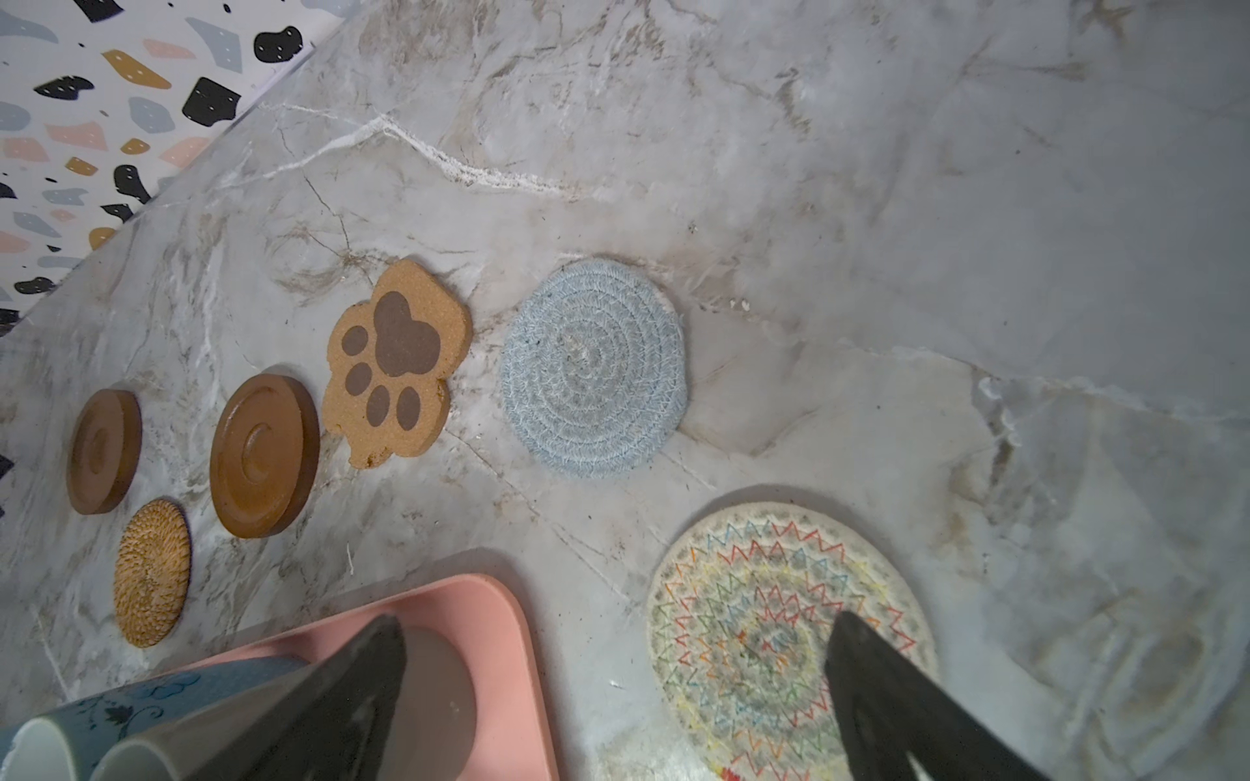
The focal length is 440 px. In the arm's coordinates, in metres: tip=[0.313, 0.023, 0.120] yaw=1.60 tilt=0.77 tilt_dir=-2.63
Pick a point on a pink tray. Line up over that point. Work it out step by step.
Pink tray: pixel (474, 602)
Where the gripper would land: (715, 562)
Error right in the picture: about -0.126 m
Error up in the picture: about -0.027 m
Picture right, in the arm's axes = (cos(yaw), sin(yaw)) = (cos(1.60), sin(1.60)) = (-0.029, 1.000)
Picture up, in the arm's axes = (-sin(yaw), cos(yaw)) = (-1.000, -0.029)
Move = error right * picture right + error up * picture up = -0.126 * (-0.029, 1.000) + (-0.027) * (-1.000, -0.029) = (0.031, -0.125) m
Goal = tip + move = (0.313, 0.023) + (0.031, -0.125) = (0.344, -0.102) m
Distance to move = sqrt(0.031^2 + (-0.125)^2) = 0.129 m
Already lined up (within 0.02 m)? 0.129 >= 0.02, so no
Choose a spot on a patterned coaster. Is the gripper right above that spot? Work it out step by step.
Patterned coaster: pixel (744, 594)
Where the gripper would land: (715, 562)
Error right in the picture: about 0.011 m
Error up in the picture: about -0.010 m
Picture right, in the arm's axes = (cos(yaw), sin(yaw)) = (cos(1.60), sin(1.60)) = (-0.029, 1.000)
Picture up, in the arm's axes = (-sin(yaw), cos(yaw)) = (-1.000, -0.029)
Move = error right * picture right + error up * picture up = 0.011 * (-0.029, 1.000) + (-0.010) * (-1.000, -0.029) = (0.010, 0.011) m
Goal = tip + move = (0.313, 0.023) + (0.010, 0.011) = (0.323, 0.034) m
Distance to move = sqrt(0.010^2 + 0.011^2) = 0.015 m
Lined up (within 0.02 m)? 0.015 < 0.02, so yes
